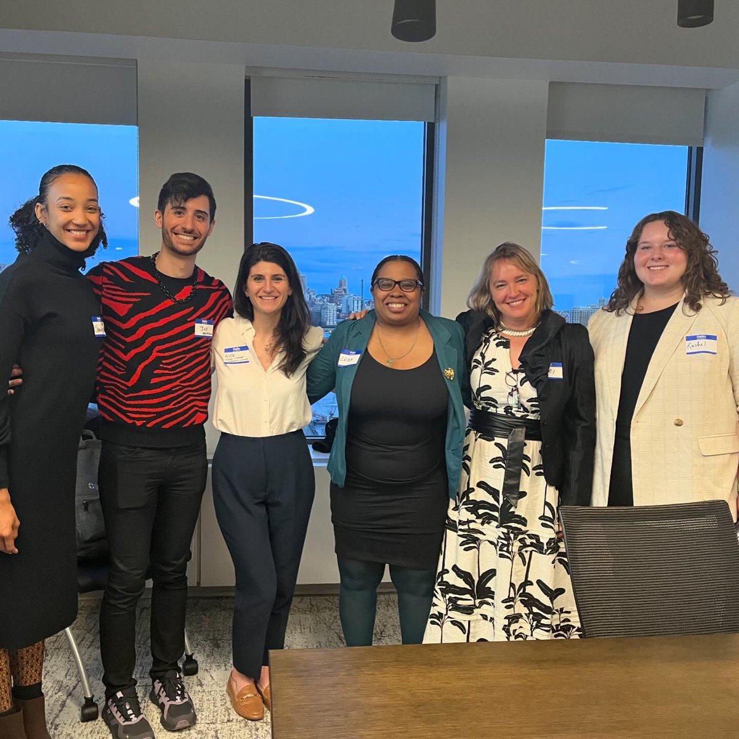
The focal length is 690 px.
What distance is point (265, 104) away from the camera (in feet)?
12.1

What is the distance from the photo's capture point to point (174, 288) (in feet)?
7.98

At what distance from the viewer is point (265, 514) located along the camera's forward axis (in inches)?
100

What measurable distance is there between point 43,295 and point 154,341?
0.40 meters

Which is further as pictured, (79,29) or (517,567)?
(79,29)

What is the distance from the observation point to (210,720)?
8.48ft

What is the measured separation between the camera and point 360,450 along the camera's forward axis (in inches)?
96.3

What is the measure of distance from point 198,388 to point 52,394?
0.51 m

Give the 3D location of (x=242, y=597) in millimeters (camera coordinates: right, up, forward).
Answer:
(-471, -846, 2574)

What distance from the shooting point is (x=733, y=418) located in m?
2.41

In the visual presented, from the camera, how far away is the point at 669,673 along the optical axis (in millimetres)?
1298

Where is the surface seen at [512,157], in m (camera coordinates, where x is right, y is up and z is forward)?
(0.77, 1.15, 3.76)

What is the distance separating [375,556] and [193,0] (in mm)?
2543

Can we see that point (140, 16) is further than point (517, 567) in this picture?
Yes

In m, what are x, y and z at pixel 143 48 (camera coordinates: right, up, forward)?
(-1.06, 1.51, 3.28)

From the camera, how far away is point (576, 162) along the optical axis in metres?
4.08

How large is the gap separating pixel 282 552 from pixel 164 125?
2.22 metres

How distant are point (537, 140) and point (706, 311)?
176cm

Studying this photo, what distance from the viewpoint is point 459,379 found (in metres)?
2.47

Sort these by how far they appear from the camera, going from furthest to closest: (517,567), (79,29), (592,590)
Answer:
(79,29) > (517,567) > (592,590)

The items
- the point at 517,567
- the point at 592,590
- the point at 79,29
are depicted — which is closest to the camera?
the point at 592,590

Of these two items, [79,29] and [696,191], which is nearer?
[79,29]

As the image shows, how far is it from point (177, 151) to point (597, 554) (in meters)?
2.85
